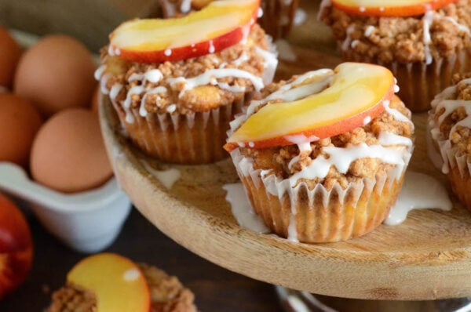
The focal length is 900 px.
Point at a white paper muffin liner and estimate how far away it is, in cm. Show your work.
Location: (320, 202)
Edge pixels: (250, 199), (391, 205)
Size in the image = √((391 − 250)² + (205 − 199)²) = 141 px
True size ≈ 5.5 cm
Distance from the camera = focal length × true size ÷ size in the image = 900 × 5.5 ÷ 141 = 35.1 cm
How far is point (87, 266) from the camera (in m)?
0.422
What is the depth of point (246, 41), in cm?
39.6
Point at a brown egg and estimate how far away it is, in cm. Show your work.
Location: (70, 152)
Edge pixels: (67, 192), (74, 108)
Size in the image = √((74 − 67)² + (192 − 108)²) = 84 px
True size ≈ 4.2 cm
Distance from the camera = focal length × true size ÷ size in the image = 900 × 4.2 ÷ 84 = 45.0 cm
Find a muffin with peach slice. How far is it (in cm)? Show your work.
Location: (323, 152)
Edge pixels: (257, 213), (396, 86)
Size in the image = √((396 − 257)² + (213 − 86)²) = 188 px
True size ≈ 7.2 cm
Distance from the camera = focal length × true size ÷ size in the image = 900 × 7.2 ÷ 188 = 34.5 cm
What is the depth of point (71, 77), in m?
0.497
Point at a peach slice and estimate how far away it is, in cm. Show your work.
Location: (320, 110)
Edge pixels: (224, 147), (394, 80)
Size in the image = √((394 − 224)² + (147 − 80)²) = 183 px
True size ≈ 6.9 cm
Distance from the camera = focal length × true size ÷ size in the image = 900 × 6.9 ÷ 183 = 33.9 cm
